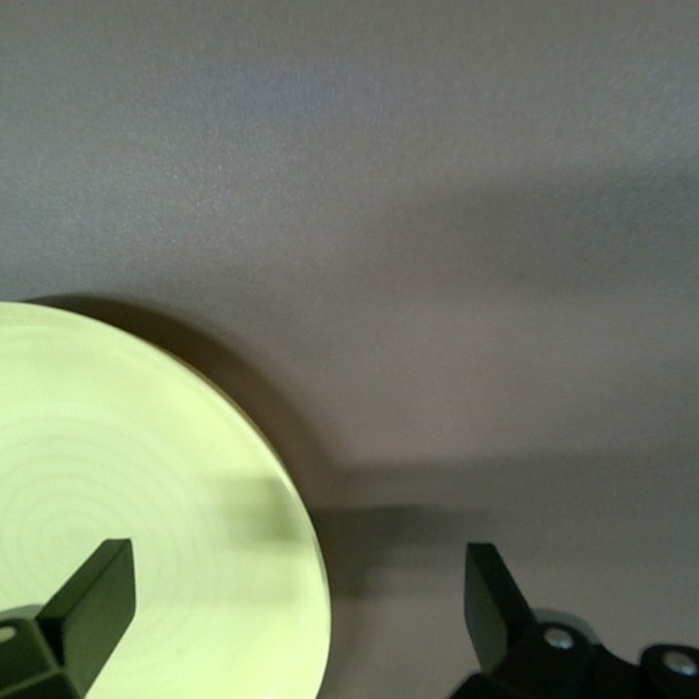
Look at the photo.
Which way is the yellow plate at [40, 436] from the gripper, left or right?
left
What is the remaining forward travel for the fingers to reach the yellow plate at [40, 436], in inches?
0.7in
